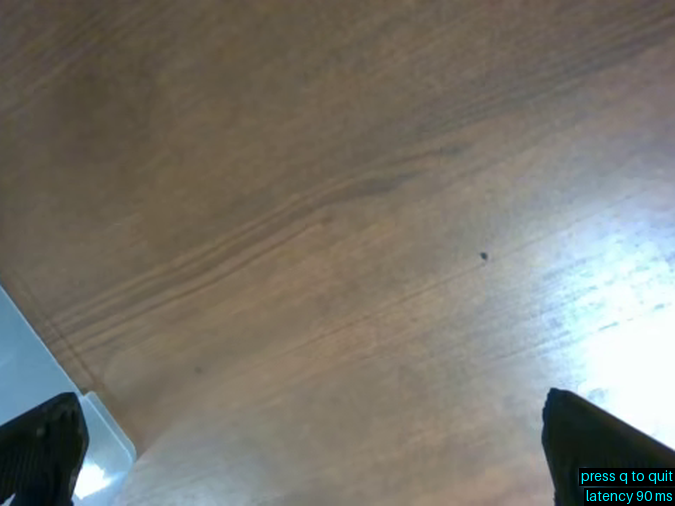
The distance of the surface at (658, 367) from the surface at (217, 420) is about 32 cm.
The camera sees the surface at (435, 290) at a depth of 32 cm.
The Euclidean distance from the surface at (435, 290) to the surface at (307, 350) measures 10 cm.
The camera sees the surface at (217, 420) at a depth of 35 cm.
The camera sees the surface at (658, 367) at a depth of 32 cm.
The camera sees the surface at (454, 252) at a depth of 31 cm.
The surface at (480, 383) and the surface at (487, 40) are 23 cm apart.
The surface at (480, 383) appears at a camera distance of 33 cm.
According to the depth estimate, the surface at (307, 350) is 33 cm from the camera.
